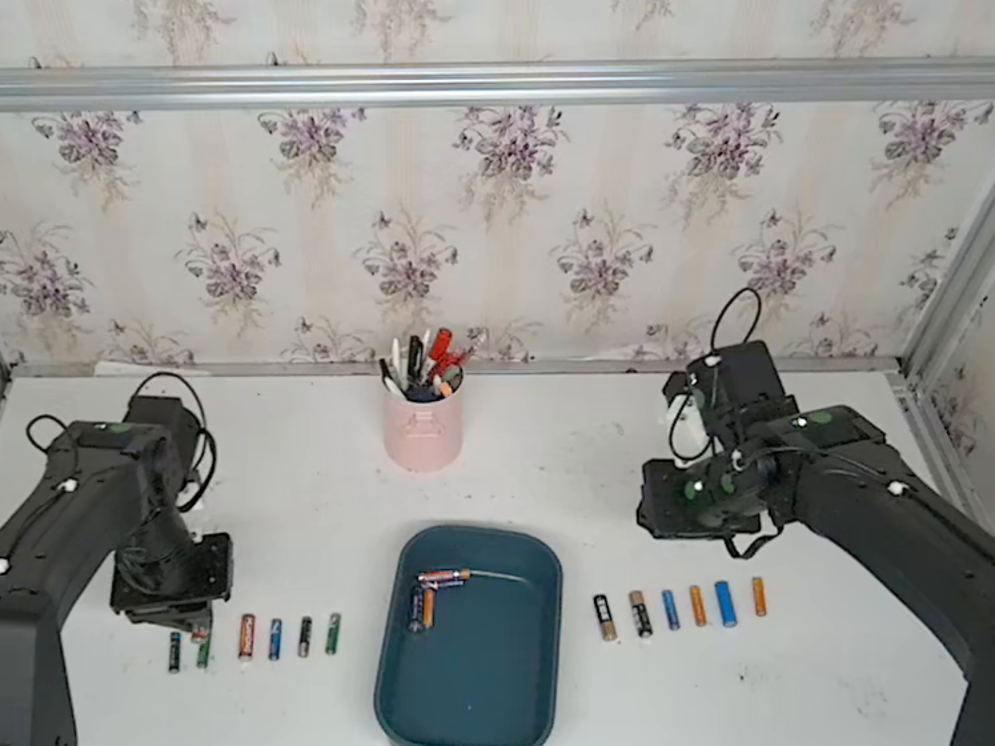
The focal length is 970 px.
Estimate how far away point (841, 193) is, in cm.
109.2
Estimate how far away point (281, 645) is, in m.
0.984
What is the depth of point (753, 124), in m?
1.036
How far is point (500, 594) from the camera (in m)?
1.014
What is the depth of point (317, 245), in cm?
113.2
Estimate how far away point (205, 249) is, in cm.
113.7
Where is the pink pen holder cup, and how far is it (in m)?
(421, 440), 1.093 m
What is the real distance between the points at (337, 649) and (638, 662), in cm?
30.1
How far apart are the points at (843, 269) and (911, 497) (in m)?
0.665
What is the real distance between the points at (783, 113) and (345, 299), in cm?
53.4
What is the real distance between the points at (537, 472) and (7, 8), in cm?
71.7
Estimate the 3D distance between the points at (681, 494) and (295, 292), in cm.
57.7
